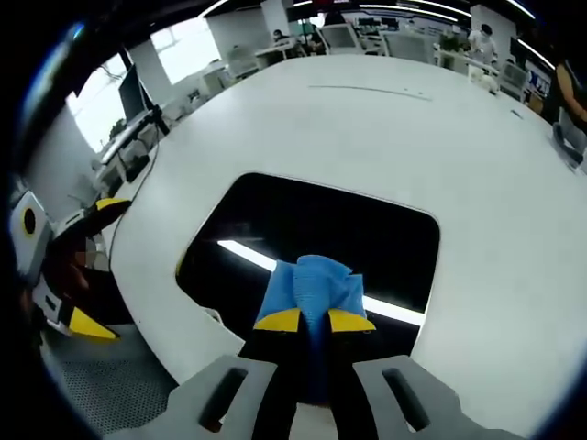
The surface at 168,224 lies at roughly 8.8 inches from the camera.
The blue cleaning cloth at pixel 312,286 appears at a camera distance of 4.4 inches.
The vector from the blue cleaning cloth at pixel 312,286 to the surface at 364,272 has a length of 1.9 inches.
Measured point to point, the surface at 256,104 and the surface at 367,329 are 18.9 inches apart.
Seen from the camera, the surface at 216,89 lies at a depth of 124.7 inches.
The distance of the surface at 437,254 from the surface at 261,254 is about 5.9 inches.
